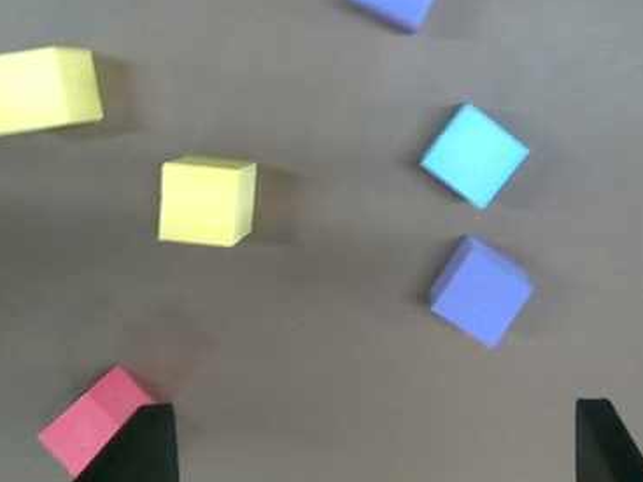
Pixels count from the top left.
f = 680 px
Question: Which way, right or left in the camera view, would the small matte yellow foam cube near 204,190 need to slide to close the horizontal gap with the purple block near 480,290?
Answer: right

Question: Which side of the frame, right or left, would you cut away to lose the red block near 98,412 while keeping the purple block near 480,290?
Answer: left

Question: To guard the red block near 98,412 against a sideways collision with the small matte yellow foam cube near 204,190, on which side of the red block near 98,412 should a bumper go, right or left?
Answer: right

